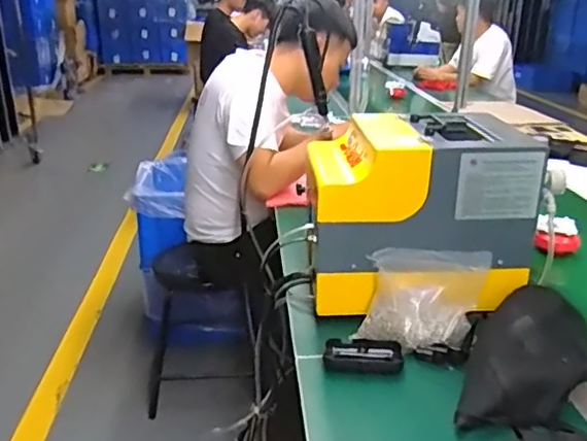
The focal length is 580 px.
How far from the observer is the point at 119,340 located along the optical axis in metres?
2.080

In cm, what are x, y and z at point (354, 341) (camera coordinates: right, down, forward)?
(8.8, 17.4, 84.1)

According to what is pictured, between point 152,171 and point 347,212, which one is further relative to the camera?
point 152,171

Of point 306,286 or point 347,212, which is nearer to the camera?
point 347,212

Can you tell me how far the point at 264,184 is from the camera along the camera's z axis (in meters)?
1.398

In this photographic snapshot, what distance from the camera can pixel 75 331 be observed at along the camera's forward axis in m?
2.064

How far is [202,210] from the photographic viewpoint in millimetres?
1549

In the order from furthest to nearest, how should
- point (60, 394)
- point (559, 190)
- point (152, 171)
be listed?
point (152, 171), point (60, 394), point (559, 190)

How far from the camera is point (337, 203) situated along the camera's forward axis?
0.836 metres

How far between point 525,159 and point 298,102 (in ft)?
2.620

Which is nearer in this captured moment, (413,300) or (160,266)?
(413,300)

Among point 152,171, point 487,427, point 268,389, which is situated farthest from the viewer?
point 152,171

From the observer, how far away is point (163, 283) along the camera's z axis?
1821 millimetres

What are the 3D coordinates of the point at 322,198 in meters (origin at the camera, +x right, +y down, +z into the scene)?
(0.042, -0.032, 0.834)

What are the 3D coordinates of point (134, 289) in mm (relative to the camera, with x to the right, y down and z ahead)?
(-645, 278, 2367)

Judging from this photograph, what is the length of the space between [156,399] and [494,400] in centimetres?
126.1

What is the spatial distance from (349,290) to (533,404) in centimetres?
29.6

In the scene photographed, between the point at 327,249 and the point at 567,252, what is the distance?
0.557 meters

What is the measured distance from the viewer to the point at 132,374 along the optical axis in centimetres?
189.9

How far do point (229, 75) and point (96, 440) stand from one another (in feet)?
3.430

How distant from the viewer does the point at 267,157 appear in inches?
54.23

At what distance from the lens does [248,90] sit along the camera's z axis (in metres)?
1.369

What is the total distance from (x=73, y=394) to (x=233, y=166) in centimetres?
91.1
